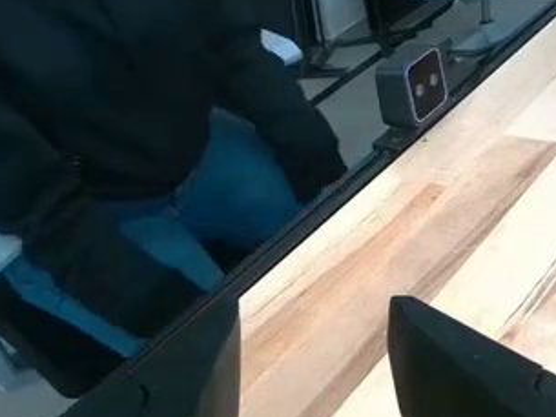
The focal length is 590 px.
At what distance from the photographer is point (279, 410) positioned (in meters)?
0.267

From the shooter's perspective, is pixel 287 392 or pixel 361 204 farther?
pixel 361 204

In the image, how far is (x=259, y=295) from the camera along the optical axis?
337mm

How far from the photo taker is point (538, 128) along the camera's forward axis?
1.325 ft

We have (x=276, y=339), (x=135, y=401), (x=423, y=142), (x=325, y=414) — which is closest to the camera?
(x=135, y=401)

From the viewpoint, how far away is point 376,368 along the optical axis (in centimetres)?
27.2

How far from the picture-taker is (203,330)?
0.287 feet

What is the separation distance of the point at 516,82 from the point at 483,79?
2.8cm

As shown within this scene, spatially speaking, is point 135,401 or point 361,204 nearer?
point 135,401

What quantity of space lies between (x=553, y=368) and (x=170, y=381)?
0.734 ft

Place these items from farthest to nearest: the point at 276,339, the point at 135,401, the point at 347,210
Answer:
the point at 347,210 > the point at 276,339 > the point at 135,401

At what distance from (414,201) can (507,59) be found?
211 millimetres

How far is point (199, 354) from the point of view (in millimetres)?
79

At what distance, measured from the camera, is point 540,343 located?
0.260m

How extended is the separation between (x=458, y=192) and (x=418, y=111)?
81mm

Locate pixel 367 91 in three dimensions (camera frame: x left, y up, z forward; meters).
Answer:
(-0.401, 0.525, 2.683)

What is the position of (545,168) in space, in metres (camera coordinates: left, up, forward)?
(-0.164, 0.025, 0.365)

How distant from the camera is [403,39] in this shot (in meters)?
3.047

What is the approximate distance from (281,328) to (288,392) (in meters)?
0.042

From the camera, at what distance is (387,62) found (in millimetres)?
426

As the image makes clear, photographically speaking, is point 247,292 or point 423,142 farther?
point 423,142

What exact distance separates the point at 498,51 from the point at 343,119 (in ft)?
6.610

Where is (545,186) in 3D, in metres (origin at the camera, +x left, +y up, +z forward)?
(-0.158, 0.013, 0.350)
